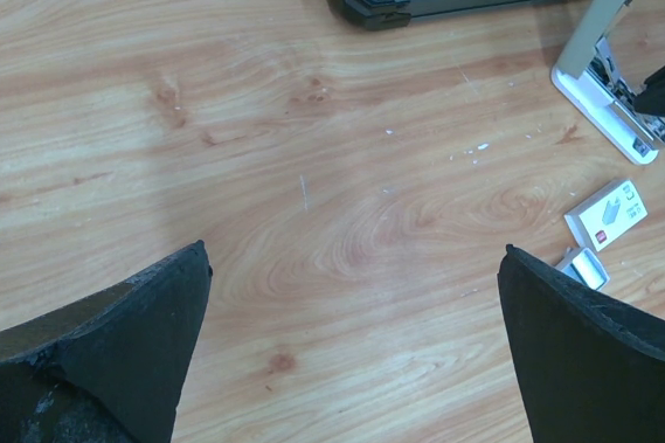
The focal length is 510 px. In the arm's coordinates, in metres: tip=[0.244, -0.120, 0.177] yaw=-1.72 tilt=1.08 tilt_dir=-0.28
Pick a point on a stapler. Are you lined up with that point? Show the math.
Stapler: at (602, 87)
Spot straight below the gripper: (286, 270)
Gap right in the picture ~ 0.216 m
Gap up in the picture ~ 0.133 m
Picture right, in the arm's axes = (cos(yaw), sin(yaw)) = (cos(-1.72), sin(-1.72)) = (-0.149, -0.989)
Picture up, in the arm's axes = (-sin(yaw), cos(yaw)) = (0.989, -0.149)
Move = gap right * picture right + gap up * picture up = 0.216 * (-0.149, -0.989) + 0.133 * (0.989, -0.149) = (0.099, -0.233) m
New position = tip + move = (0.244, -0.120) + (0.099, -0.233) = (0.343, -0.353) m
Distance to move = sqrt(0.099**2 + (-0.233)**2) = 0.253 m
Lined up (within 0.02 m)? 0.253 >= 0.02, so no
